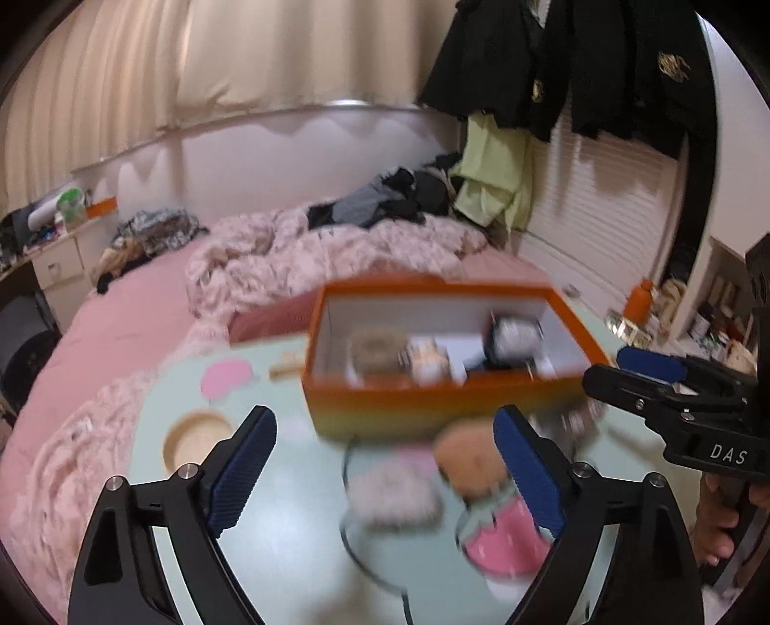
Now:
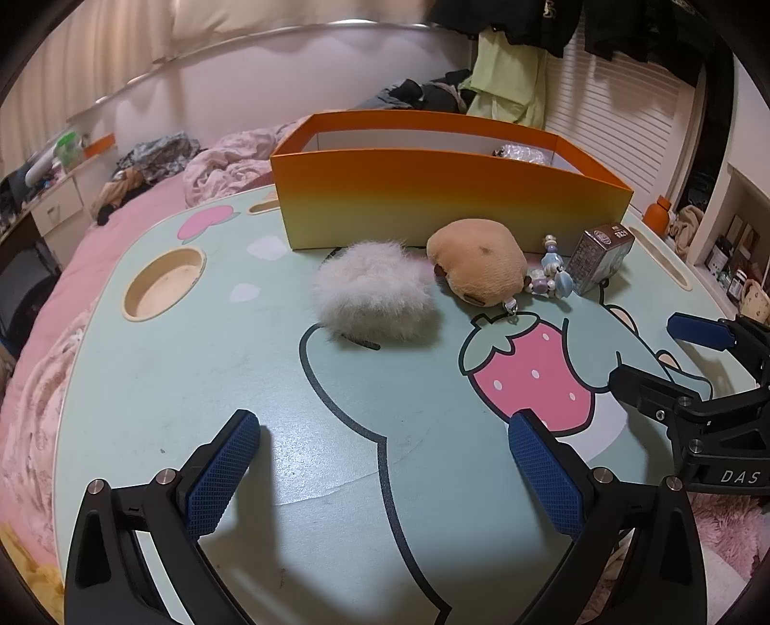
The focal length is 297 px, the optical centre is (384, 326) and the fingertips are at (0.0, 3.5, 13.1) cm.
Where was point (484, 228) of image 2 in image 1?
[478, 441]
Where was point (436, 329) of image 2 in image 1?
[440, 519]
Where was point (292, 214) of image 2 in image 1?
[319, 417]
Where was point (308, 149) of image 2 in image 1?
[324, 334]
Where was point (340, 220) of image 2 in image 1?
[359, 423]
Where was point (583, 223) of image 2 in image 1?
[562, 402]
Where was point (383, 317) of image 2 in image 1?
[404, 523]
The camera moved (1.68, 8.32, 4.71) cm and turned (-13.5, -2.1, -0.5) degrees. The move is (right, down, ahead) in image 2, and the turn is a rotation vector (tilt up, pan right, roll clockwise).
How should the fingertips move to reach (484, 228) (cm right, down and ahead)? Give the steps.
Match in image 1: (478, 441)
Lens distortion: too large to triangulate
Estimated depth ≈ 14.4 cm
Right of the camera ≈ 5.3 cm
Down from the camera ≈ -5.2 cm
From the fingertips = (right, down, depth) − fingertips = (5.3, -5.2, 14.4) − (0.0, 3.5, 13.1) = (5.3, -8.7, 1.3) cm
Would closing now pinch that exact spot? no
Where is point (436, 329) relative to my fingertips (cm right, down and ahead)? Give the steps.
Match in image 1: (440, 519)
Lens distortion: too large to triangulate
Estimated depth ≈ 14.4 cm
Right of the camera = (x − centre x) × depth / focal length = (436 − 384) × 14.4 / 297 = 2.5 cm
Down from the camera = (y − centre y) × depth / focal length = (329 − 326) × 14.4 / 297 = 0.1 cm
From the fingertips = (right, down, depth) − fingertips = (2.5, 0.1, 14.4) − (0.0, 3.5, 13.1) = (2.5, -3.4, 1.3) cm
Would closing now pinch that exact spot? no
